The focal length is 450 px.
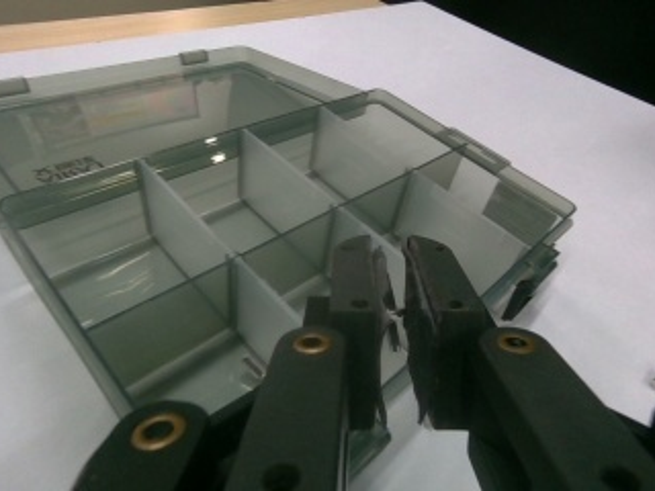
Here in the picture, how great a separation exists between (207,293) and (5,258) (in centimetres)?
9.8

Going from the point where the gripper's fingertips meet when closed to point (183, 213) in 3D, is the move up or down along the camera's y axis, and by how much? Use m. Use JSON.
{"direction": "up", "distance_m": 0.019}

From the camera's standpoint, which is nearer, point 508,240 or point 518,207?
point 508,240

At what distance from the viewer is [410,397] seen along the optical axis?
165 millimetres

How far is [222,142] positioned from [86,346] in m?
0.111

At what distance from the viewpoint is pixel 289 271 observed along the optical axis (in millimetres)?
179

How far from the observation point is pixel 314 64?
0.365m

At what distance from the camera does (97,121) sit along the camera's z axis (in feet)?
0.836

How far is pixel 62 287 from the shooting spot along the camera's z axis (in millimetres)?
177

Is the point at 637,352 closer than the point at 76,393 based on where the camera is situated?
No

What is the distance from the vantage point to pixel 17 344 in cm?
15.9

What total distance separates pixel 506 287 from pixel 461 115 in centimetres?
21.7

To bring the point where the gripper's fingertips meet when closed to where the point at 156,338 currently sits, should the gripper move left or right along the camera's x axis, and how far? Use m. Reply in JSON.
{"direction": "left", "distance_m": 0.069}

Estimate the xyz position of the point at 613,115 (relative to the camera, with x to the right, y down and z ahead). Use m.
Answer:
(0.260, -0.118, 0.391)

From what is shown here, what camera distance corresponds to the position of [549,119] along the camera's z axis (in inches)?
14.31

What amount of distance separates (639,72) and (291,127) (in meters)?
0.651

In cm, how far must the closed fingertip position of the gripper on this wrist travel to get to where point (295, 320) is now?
3.4

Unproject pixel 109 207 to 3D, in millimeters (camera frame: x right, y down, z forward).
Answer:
(-88, -15, 184)

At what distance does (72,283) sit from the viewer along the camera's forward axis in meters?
0.178

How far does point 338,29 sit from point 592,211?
29.2 centimetres

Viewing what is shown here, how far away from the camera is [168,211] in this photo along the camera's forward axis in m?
0.173

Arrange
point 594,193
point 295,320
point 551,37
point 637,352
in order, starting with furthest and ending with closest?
point 551,37, point 594,193, point 637,352, point 295,320

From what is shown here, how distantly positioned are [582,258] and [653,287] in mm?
40

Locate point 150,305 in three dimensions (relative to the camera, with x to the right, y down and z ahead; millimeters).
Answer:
(-51, 18, 131)

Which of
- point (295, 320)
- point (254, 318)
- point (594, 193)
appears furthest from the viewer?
point (594, 193)

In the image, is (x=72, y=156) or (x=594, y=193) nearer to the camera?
(x=72, y=156)

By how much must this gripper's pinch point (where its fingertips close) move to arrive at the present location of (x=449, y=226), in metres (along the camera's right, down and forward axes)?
(0.041, -0.016, 0.086)
